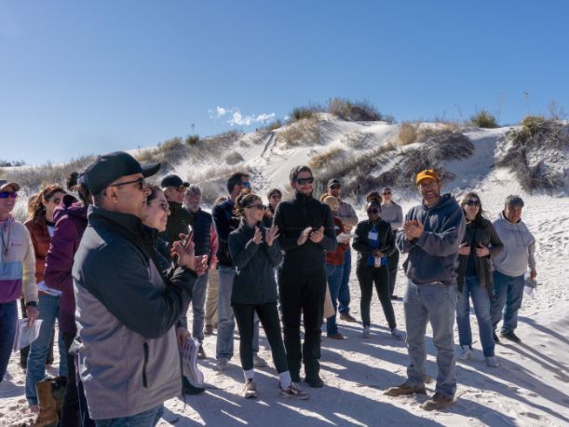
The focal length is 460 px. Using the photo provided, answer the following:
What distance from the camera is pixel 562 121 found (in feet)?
51.3

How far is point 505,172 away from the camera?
49.2 ft

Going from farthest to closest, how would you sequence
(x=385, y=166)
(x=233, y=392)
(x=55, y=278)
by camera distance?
(x=385, y=166), (x=233, y=392), (x=55, y=278)

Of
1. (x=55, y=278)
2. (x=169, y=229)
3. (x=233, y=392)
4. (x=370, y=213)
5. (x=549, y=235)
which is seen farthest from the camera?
(x=549, y=235)

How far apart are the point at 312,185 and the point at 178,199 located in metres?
1.62

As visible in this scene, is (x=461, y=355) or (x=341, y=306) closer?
(x=461, y=355)

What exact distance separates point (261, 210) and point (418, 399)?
230 centimetres

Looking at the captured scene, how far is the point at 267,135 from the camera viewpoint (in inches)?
946

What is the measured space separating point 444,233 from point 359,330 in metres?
3.02

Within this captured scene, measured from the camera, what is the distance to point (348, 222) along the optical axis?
7.07 m

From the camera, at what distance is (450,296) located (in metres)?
4.15

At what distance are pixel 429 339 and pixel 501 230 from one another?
178 cm

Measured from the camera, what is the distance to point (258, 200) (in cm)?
454

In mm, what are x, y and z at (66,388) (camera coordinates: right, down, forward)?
(-1495, 1198, 3186)

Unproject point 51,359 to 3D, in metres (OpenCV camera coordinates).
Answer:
(-2.64, 1.65, 5.26)

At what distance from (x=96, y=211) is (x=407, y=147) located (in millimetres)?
15900

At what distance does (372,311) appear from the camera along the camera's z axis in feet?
25.9

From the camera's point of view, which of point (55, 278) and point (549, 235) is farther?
point (549, 235)

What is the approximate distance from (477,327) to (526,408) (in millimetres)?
2701

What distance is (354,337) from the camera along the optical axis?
20.7 ft

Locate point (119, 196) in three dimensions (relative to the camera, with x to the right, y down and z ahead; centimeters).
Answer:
(-76, -8, 215)

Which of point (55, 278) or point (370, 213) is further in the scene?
point (370, 213)

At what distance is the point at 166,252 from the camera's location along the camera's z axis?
344cm
